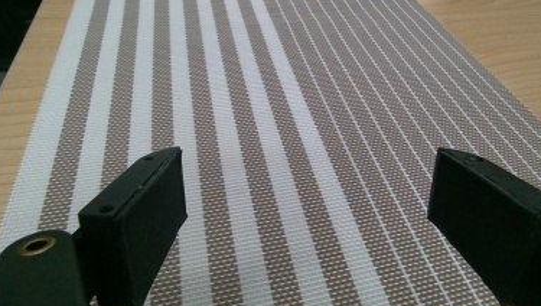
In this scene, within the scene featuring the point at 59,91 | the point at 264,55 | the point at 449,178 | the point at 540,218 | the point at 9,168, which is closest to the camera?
the point at 540,218

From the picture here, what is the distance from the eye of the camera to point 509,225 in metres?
0.067

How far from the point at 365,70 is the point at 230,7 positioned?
4.89 inches

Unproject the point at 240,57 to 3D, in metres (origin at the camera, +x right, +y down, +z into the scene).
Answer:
(-0.021, -0.067, 0.217)

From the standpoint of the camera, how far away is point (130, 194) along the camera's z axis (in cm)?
7.1

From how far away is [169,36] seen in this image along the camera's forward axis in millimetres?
226

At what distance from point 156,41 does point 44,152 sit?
0.348 ft

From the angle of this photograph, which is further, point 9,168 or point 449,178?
point 9,168

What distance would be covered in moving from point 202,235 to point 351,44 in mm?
182

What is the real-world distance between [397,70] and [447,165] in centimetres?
15.4

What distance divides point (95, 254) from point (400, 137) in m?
0.162

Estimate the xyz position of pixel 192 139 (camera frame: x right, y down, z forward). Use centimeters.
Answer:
(-4.1, -0.7, 16.9)

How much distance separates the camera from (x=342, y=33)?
24.6cm

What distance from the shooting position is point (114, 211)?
65 mm

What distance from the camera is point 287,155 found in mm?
167

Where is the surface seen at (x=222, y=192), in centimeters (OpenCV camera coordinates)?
(-2.2, 1.9, 15.0)

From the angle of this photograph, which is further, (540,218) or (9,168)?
(9,168)

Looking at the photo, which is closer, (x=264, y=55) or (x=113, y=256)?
(x=113, y=256)

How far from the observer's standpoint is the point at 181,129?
0.172 meters

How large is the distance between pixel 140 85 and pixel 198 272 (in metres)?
0.121

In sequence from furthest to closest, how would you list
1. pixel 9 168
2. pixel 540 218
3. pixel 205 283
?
pixel 9 168 → pixel 205 283 → pixel 540 218

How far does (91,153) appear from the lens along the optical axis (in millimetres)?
159

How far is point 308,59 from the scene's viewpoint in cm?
22.0
